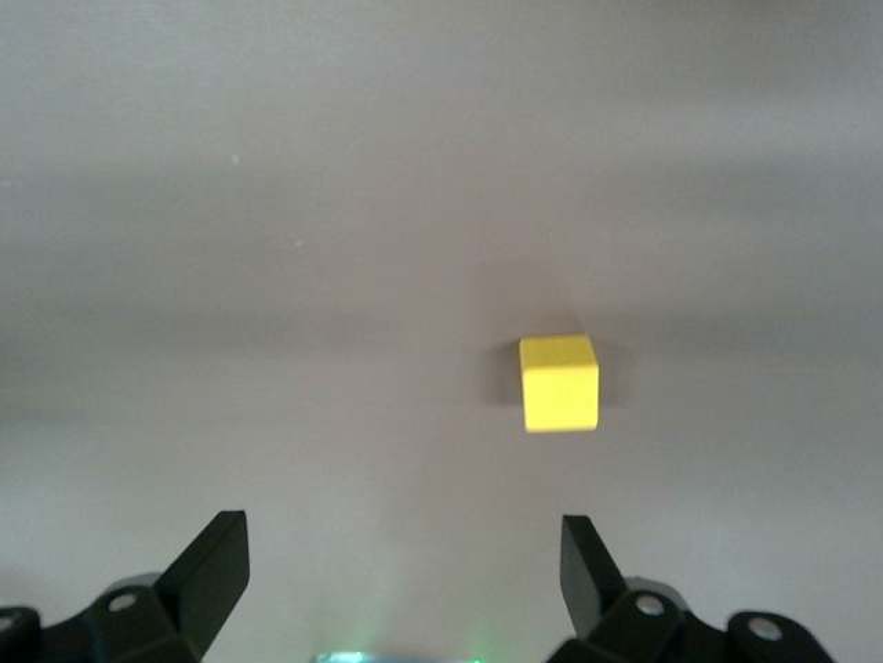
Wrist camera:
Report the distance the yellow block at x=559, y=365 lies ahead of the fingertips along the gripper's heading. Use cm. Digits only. 19.7
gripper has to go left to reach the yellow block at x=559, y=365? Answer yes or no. no
